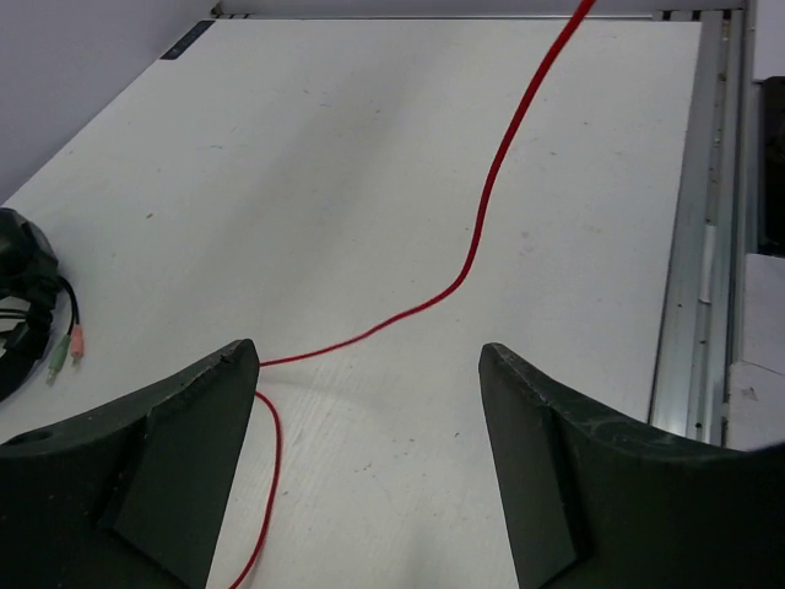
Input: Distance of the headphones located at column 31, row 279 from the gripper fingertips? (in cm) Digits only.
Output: 40.6
